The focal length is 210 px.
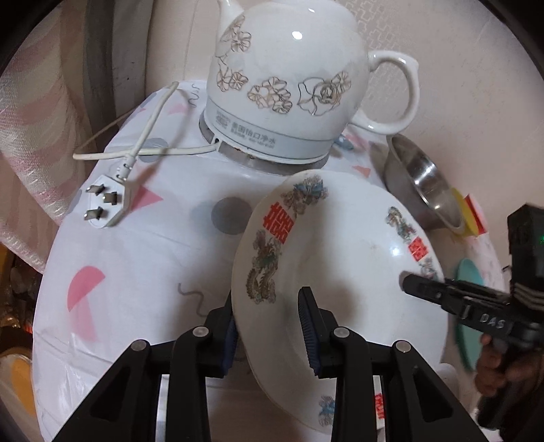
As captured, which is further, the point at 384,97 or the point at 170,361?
the point at 384,97

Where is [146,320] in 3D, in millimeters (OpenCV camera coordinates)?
(-75, 51, 102)

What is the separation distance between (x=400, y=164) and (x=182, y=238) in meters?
0.23

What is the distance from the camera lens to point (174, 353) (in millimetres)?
61

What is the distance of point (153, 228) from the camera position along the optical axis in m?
0.13

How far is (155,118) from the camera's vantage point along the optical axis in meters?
0.12

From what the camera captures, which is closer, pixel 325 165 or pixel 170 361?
pixel 170 361

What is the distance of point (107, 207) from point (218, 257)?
3.37 inches

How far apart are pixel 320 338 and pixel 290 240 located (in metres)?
0.07

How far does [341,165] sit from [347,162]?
17 mm

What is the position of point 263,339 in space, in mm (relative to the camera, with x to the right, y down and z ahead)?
(-4, 49, 92)

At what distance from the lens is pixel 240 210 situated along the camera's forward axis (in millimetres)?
155

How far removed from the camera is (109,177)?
0.10 meters

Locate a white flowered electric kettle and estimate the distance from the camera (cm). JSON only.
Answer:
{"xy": [289, 85], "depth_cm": 11.3}

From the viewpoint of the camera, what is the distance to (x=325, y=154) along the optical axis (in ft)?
0.66

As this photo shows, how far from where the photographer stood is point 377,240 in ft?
0.57

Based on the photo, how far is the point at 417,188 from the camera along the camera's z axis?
17.8 cm

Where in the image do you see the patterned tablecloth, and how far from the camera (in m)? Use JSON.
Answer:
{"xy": [143, 258], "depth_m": 0.117}

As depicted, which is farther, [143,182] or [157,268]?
[143,182]

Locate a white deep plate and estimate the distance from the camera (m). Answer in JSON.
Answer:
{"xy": [340, 258], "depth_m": 0.158}
